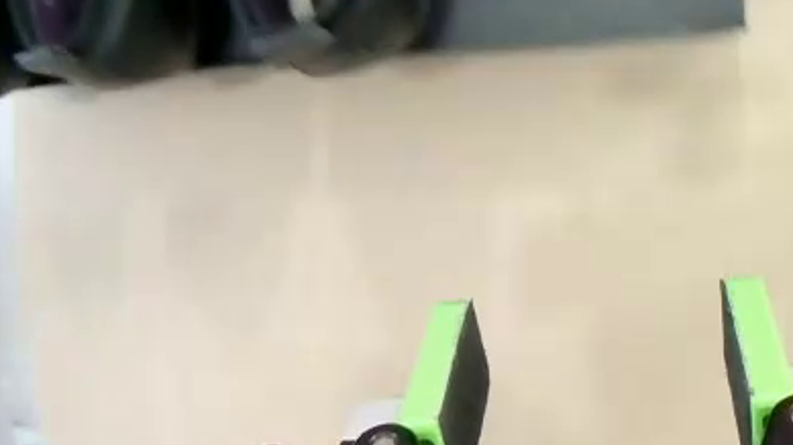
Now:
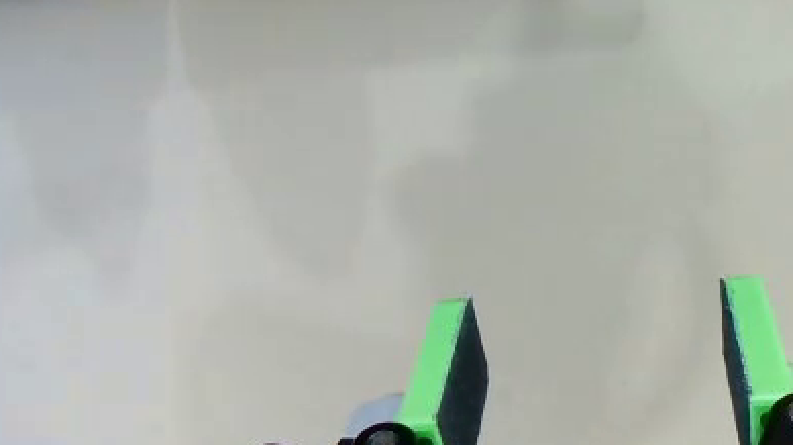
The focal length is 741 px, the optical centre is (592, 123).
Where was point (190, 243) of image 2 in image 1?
[318, 330]
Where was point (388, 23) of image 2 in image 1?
[513, 151]
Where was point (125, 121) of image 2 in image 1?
[268, 215]
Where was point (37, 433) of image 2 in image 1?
out of view
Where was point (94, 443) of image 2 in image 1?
out of view
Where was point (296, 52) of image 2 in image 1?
[430, 170]
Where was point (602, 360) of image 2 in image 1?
out of view
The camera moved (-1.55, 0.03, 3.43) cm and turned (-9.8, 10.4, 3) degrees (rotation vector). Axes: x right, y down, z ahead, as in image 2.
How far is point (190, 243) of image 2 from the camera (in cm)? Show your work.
Same point in image 1: (318, 330)
Lens distortion: too large to triangulate
Depth ~ 33.0 cm
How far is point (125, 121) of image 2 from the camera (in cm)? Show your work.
Same point in image 1: (268, 215)
Lens distortion: too large to triangulate
Depth ~ 32.0 cm
